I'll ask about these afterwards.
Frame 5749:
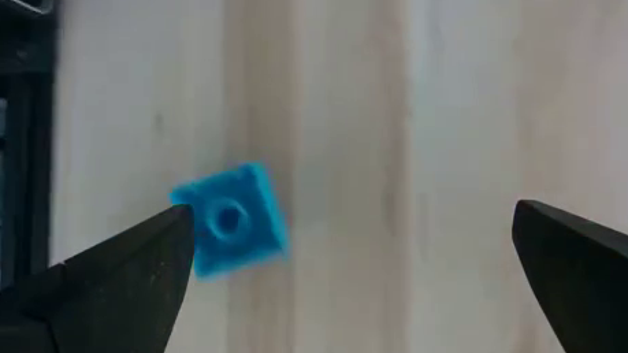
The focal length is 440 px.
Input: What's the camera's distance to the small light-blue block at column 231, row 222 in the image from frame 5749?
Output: Roughly 153 millimetres.
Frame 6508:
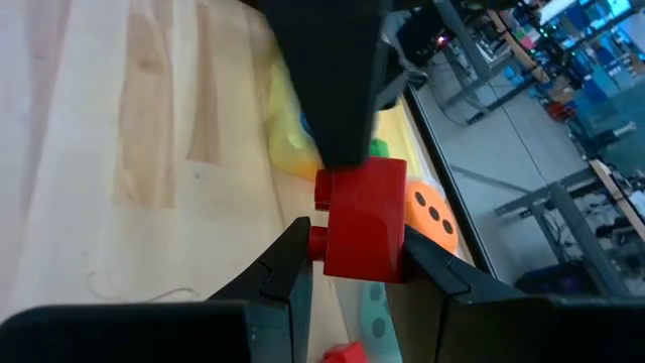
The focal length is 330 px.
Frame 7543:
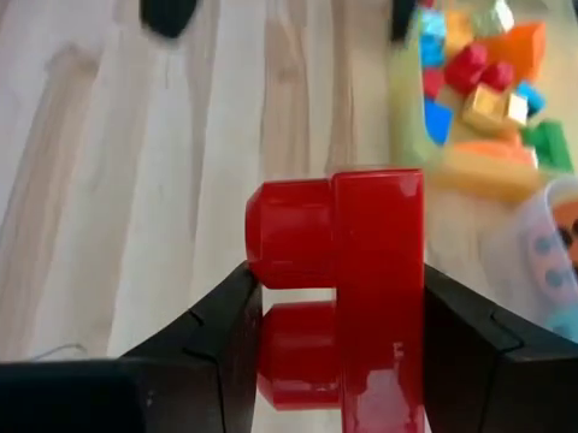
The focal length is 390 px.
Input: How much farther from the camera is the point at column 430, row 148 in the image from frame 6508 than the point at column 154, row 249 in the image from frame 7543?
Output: 327 millimetres.
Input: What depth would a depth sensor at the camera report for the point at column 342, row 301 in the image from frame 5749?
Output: Roughly 171 millimetres.
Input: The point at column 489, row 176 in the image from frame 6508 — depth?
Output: Roughly 3021 millimetres.
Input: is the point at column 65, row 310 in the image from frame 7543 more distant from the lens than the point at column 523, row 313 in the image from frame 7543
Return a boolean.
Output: False
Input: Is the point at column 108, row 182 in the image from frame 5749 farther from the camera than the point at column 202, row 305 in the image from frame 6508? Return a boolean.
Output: True
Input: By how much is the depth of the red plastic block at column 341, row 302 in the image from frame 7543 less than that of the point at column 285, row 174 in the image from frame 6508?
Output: 273 millimetres.
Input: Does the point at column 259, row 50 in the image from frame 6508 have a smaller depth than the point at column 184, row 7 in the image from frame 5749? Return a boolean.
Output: False
